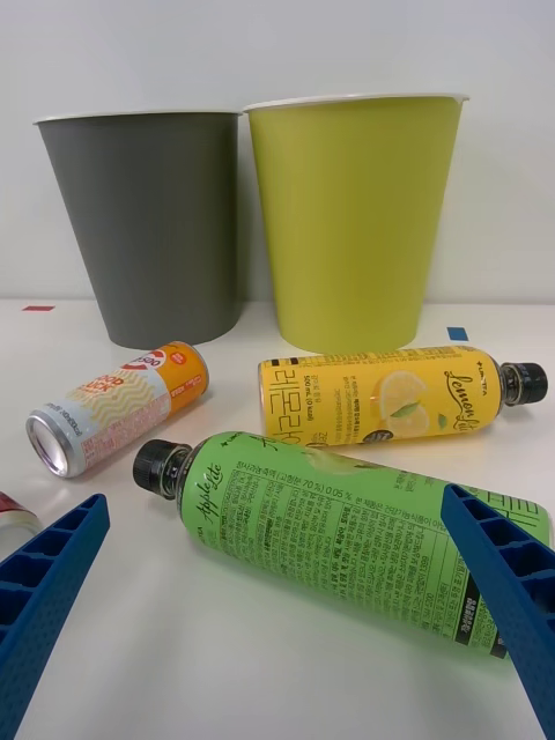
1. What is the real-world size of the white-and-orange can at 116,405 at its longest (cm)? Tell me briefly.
Roughly 13.9 cm at its longest.
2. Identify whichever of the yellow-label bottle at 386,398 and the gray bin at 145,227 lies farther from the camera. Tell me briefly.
The gray bin is further.
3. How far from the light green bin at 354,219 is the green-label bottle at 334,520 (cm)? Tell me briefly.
They're about 28.4 cm apart.
